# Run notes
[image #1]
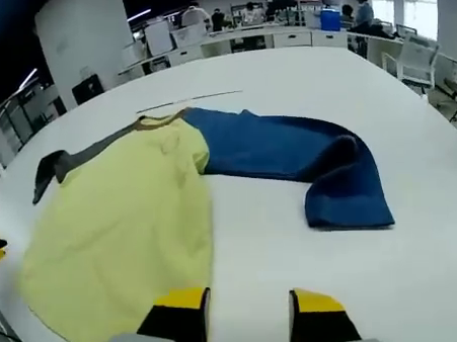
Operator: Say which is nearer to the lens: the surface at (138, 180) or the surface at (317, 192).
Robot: The surface at (317, 192)
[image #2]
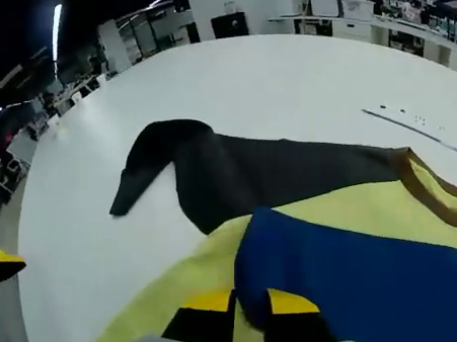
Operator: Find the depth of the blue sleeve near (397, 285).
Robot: Approximately 3.7 inches
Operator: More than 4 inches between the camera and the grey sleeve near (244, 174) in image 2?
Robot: Yes
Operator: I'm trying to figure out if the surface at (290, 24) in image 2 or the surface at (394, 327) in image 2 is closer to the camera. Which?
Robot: The surface at (394, 327) in image 2
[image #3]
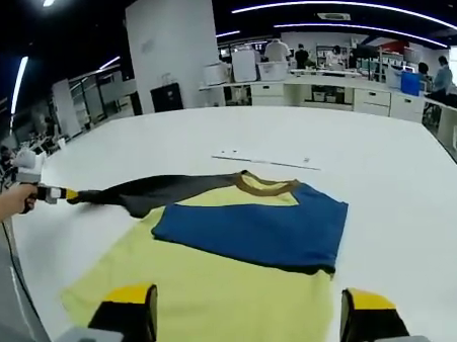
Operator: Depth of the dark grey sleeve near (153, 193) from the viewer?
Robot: Approximately 18.2 inches
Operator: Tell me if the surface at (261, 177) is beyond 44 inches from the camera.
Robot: No
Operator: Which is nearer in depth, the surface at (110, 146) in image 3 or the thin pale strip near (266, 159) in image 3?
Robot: The thin pale strip near (266, 159) in image 3
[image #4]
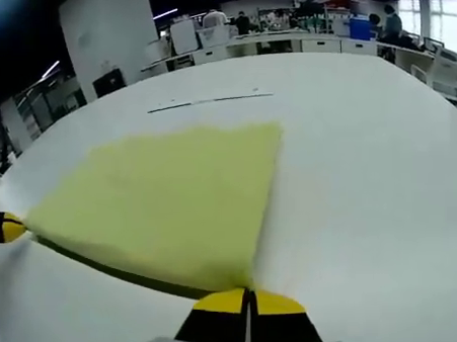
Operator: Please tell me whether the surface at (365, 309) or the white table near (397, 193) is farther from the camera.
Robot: The white table near (397, 193)
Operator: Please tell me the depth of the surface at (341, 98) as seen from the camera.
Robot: Approximately 12.8 inches
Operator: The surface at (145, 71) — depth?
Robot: Approximately 100.0 inches
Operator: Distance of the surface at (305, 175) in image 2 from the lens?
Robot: Approximately 7.5 inches
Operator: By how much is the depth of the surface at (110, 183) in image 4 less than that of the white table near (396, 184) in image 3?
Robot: 4.3 inches
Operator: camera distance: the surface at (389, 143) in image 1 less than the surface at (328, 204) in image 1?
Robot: No
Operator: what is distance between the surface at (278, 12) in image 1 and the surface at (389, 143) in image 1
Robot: Approximately 232.1 inches
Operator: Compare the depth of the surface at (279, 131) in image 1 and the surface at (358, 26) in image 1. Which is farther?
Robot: The surface at (358, 26) in image 1
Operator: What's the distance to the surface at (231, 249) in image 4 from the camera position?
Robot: Approximately 5.4 inches
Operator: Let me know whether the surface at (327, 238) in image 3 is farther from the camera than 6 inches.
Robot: Yes
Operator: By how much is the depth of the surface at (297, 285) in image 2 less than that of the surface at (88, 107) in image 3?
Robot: 183.3 inches
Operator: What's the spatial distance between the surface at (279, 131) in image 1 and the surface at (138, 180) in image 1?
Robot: Approximately 8.2 inches
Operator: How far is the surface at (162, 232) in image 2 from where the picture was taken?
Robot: Approximately 7.5 inches
